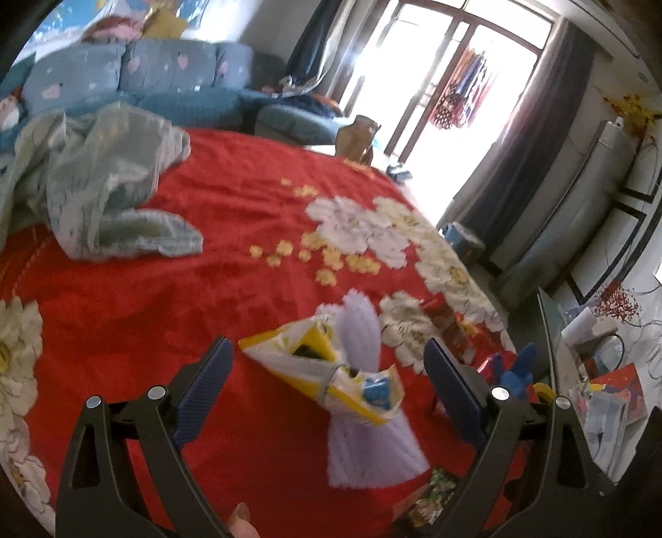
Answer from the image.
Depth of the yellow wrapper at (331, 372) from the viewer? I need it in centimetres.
13.4
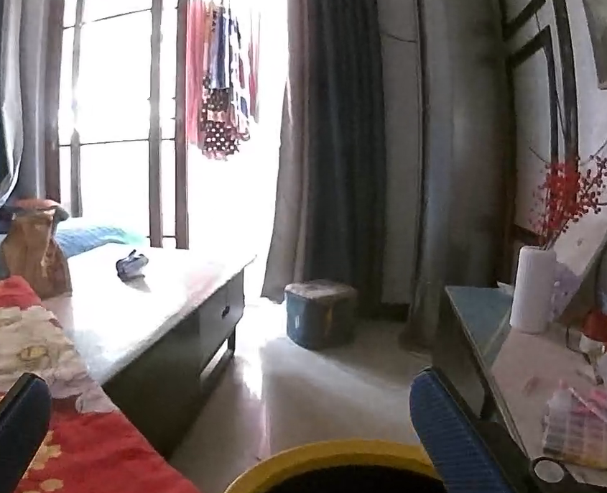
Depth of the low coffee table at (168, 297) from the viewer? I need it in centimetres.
118.4
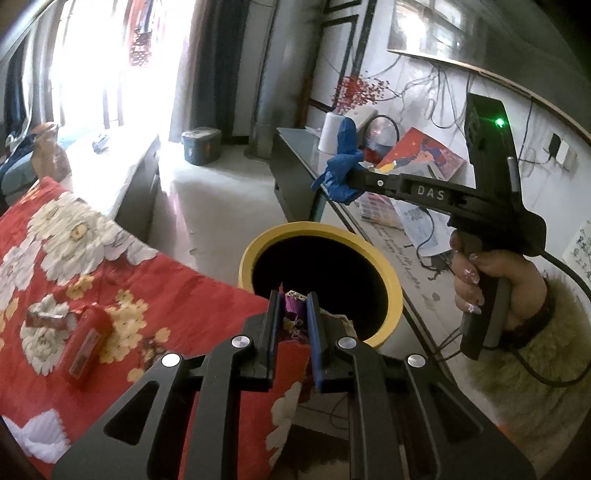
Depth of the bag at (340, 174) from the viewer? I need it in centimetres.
20.4
